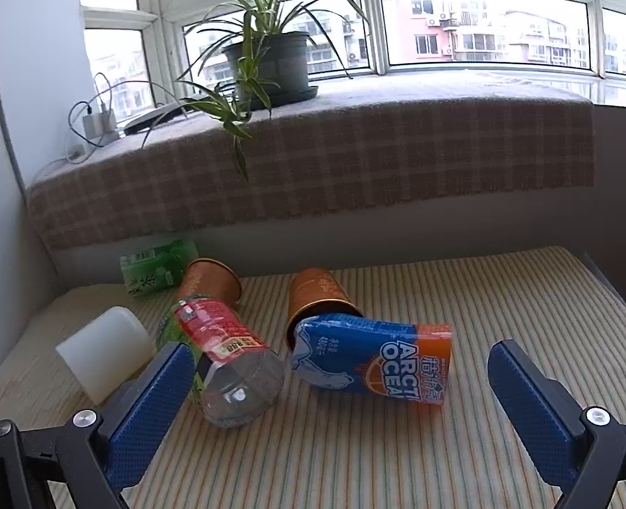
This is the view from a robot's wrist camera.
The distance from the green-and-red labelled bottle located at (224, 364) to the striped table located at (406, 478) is 151 millimeters.
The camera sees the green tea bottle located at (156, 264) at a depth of 440 millimeters.
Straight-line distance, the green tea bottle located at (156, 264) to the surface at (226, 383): 265 millimeters.
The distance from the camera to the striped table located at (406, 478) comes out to 204 millimeters.
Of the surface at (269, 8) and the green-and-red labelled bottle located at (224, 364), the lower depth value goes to the green-and-red labelled bottle located at (224, 364).
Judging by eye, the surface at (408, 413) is 251 millimeters from the camera.
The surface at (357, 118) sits 385 millimeters from the camera.
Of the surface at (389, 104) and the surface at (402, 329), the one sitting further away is the surface at (389, 104).
